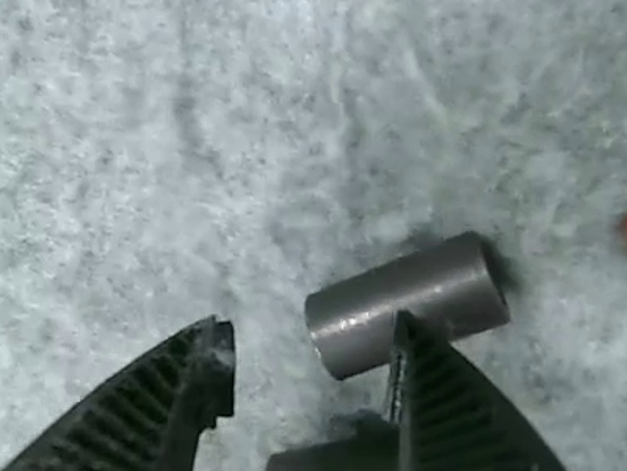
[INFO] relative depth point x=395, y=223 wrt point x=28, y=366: -3 centimetres.
